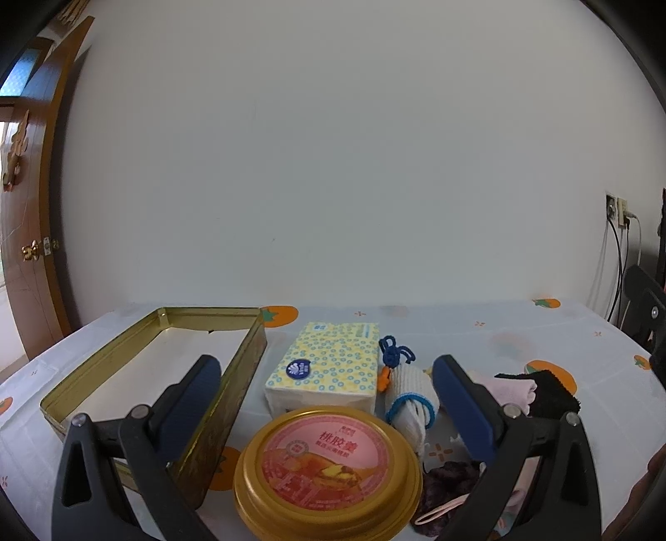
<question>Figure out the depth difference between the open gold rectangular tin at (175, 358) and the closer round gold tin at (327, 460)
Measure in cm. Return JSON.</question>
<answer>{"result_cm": 16.8}</answer>
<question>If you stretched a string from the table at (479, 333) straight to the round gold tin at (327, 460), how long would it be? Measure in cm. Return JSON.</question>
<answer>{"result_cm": 32.1}</answer>
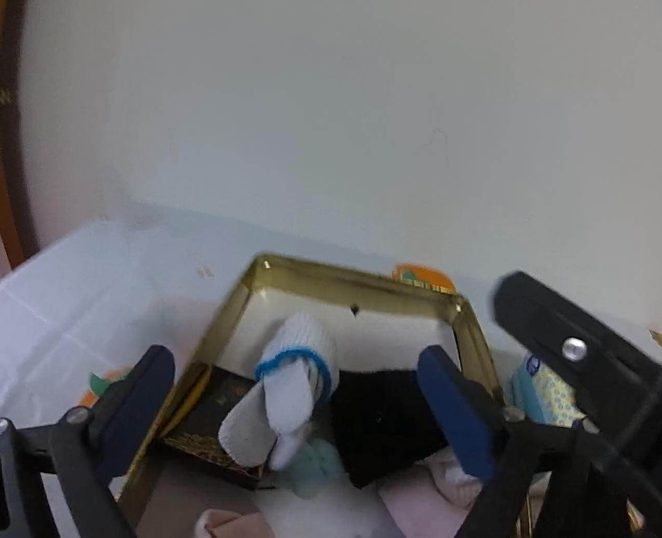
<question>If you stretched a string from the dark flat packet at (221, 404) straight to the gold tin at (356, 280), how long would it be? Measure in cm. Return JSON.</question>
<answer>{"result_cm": 15.9}</answer>
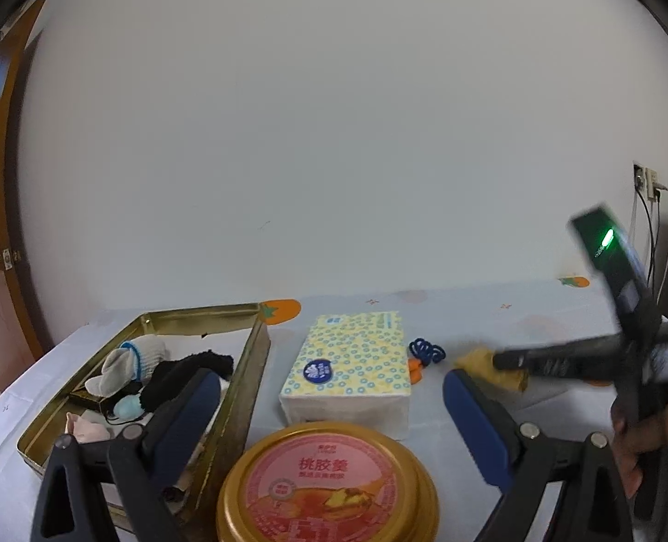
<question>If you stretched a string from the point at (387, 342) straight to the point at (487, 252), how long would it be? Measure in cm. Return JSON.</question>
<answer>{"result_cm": 31.9}</answer>
